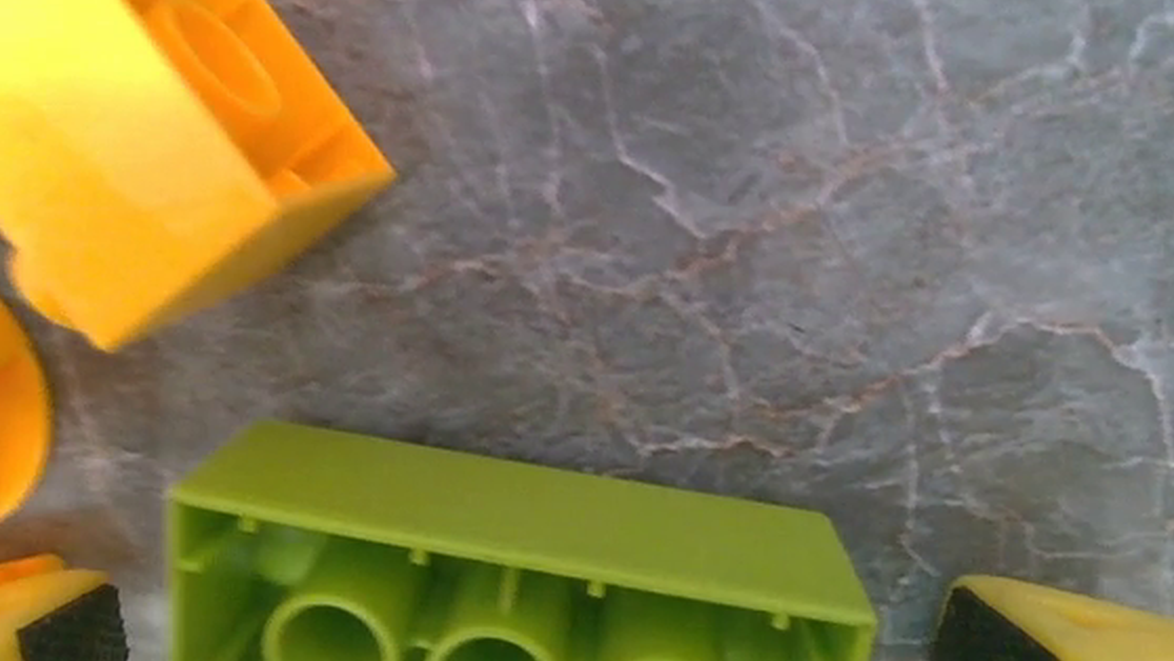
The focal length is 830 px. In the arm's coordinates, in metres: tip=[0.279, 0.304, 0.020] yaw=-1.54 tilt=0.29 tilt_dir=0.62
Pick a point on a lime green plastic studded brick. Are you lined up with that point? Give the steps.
Lime green plastic studded brick: pixel (499, 571)
Spot straight below the gripper: (529, 610)
Error right in the picture ≈ -0.002 m
Error up in the picture ≈ 0.010 m
Picture right, in the arm's axes = (cos(yaw), sin(yaw)) = (cos(-1.54), sin(-1.54)) = (0.031, -1.000)
Picture up, in the arm's axes = (-sin(yaw), cos(yaw)) = (1.000, 0.031)
Move = error right × picture right + error up × picture up = -0.002 × (0.031, -1.000) + 0.010 × (1.000, 0.031) = (0.010, 0.002) m
Goal = tip + move = (0.279, 0.304) + (0.010, 0.002) = (0.289, 0.306) m
Length of the move = √(0.010² + 0.002²) = 0.010 m
Lined up (within 0.02 m)? 0.010 < 0.02, so yes
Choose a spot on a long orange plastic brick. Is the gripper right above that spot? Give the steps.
Long orange plastic brick: pixel (99, 76)
Spot straight below the gripper: (529, 610)
Error right in the picture ≈ -0.026 m
Error up in the picture ≈ 0.058 m
Picture right, in the arm's axes = (cos(yaw), sin(yaw)) = (cos(-1.54), sin(-1.54)) = (0.031, -1.000)
Picture up, in the arm's axes = (-sin(yaw), cos(yaw)) = (1.000, 0.031)
Move = error right × picture right + error up × picture up = -0.026 × (0.031, -1.000) + 0.058 × (1.000, 0.031) = (0.057, 0.028) m
Goal = tip + move = (0.279, 0.304) + (0.057, 0.028) = (0.336, 0.332) m
Length of the move = √(0.057² + 0.028²) = 0.064 m
Lined up (within 0.02 m)? 0.064 ≥ 0.02, so no
